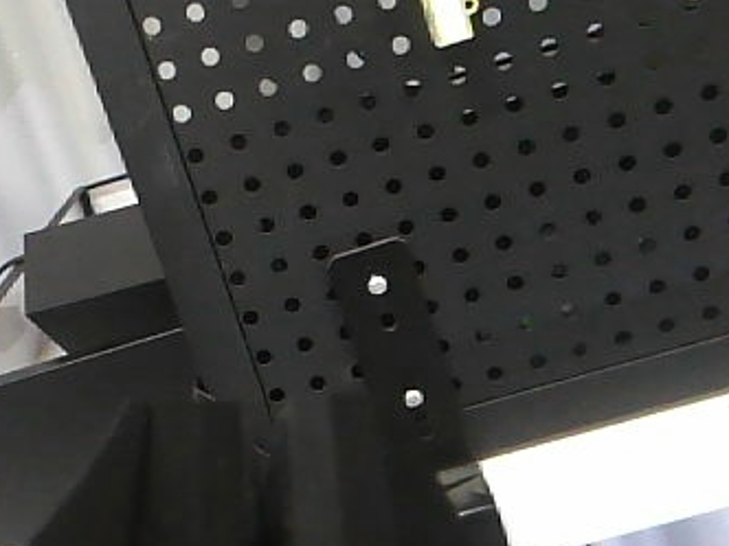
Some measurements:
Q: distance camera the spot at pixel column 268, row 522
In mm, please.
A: Maybe 95 mm.
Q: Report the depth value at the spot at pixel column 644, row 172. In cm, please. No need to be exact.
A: Its depth is about 39 cm.
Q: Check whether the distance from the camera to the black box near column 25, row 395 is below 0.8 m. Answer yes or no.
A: Yes
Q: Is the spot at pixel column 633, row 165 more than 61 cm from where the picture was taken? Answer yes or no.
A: No
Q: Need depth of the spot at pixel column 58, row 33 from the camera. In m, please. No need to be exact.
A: It's roughly 1.13 m from the lens.
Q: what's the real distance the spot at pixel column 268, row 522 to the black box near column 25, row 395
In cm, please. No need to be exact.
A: Roughly 36 cm in a straight line.
